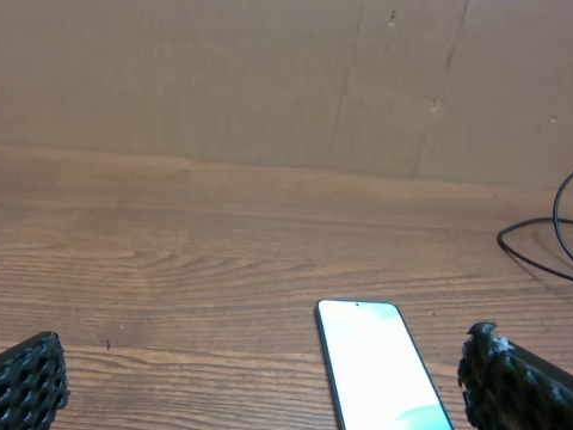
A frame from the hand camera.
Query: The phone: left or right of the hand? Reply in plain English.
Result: To center on the phone, the arm must translate right.
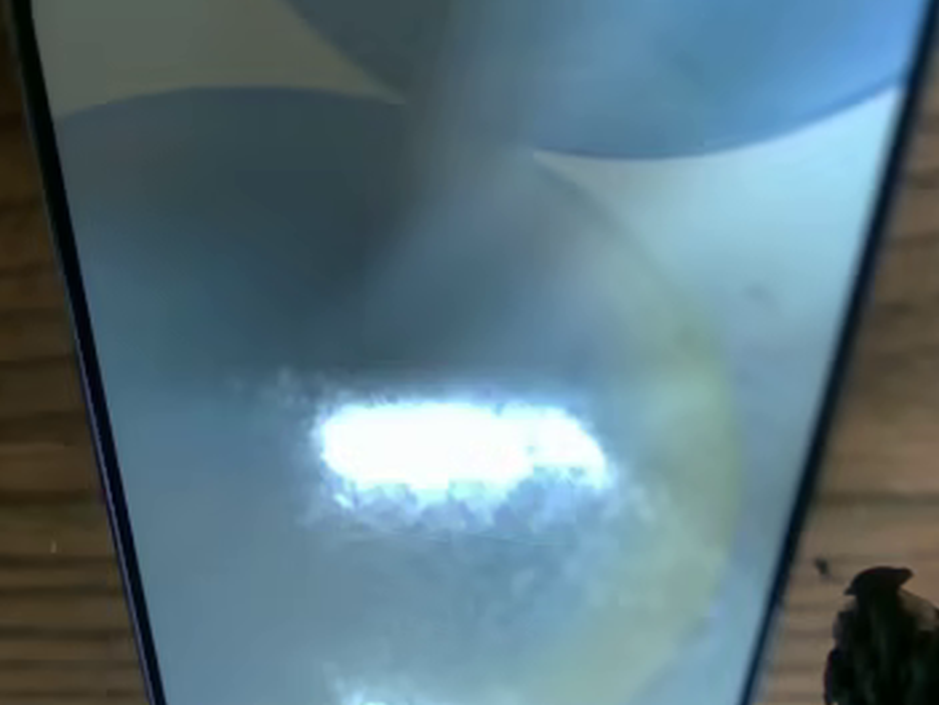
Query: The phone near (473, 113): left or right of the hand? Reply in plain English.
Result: To center on the phone, the arm must translate right.
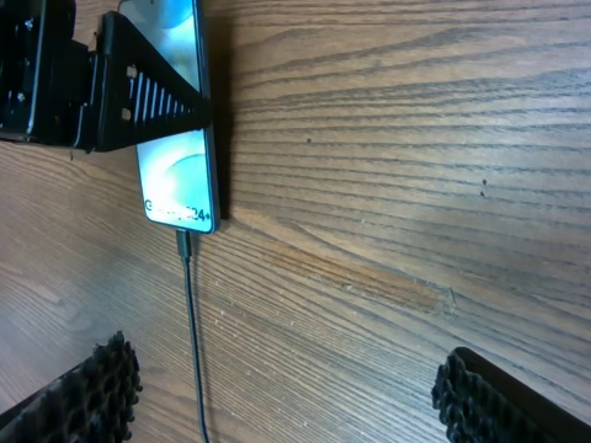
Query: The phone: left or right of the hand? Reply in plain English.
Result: To center on the phone, the arm must translate left.
